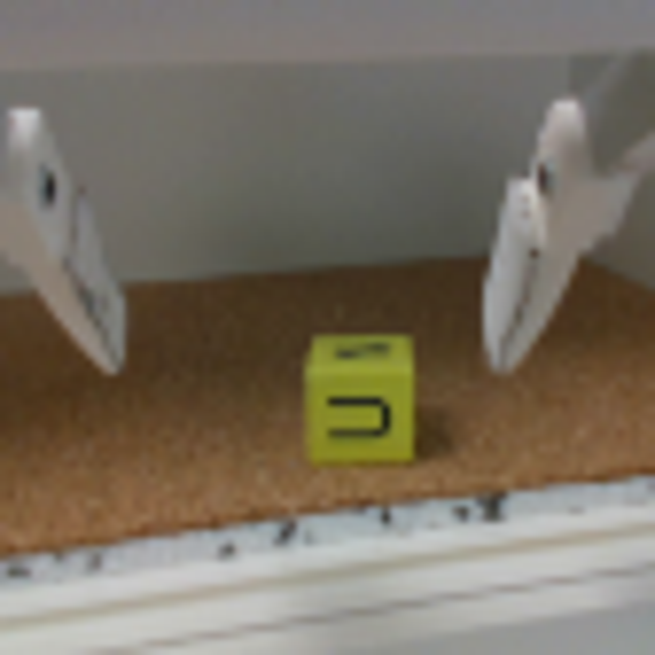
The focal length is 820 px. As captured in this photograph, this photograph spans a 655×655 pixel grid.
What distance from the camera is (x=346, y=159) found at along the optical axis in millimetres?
540

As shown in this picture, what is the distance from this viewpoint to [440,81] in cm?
53.9

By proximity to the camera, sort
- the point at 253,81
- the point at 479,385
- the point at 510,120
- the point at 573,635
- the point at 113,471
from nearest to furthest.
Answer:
the point at 573,635 → the point at 113,471 → the point at 479,385 → the point at 253,81 → the point at 510,120

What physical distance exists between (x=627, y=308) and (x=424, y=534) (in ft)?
0.747

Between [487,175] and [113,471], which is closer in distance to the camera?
[113,471]

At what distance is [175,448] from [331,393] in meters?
0.064

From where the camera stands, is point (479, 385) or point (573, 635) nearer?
point (573, 635)

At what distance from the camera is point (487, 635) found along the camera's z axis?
0.209 metres

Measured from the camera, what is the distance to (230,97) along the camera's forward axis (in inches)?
20.29

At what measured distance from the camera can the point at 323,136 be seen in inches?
20.99

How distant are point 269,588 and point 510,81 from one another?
0.419 metres

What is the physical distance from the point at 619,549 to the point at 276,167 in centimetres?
35.7

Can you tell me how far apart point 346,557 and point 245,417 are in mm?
86

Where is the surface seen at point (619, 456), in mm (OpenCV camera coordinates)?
(94, 42, 272)

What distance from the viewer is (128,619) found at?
0.220 m

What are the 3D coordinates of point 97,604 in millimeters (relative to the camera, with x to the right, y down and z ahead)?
(-65, 76, 227)

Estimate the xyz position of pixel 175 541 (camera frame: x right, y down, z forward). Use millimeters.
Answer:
(-47, 63, 242)

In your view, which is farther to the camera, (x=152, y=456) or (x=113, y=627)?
(x=152, y=456)

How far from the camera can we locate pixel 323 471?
0.879ft

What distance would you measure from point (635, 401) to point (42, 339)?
0.282m

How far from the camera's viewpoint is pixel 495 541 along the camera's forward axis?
0.247 meters

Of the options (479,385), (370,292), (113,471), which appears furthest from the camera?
(370,292)

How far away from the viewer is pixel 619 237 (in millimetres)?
496
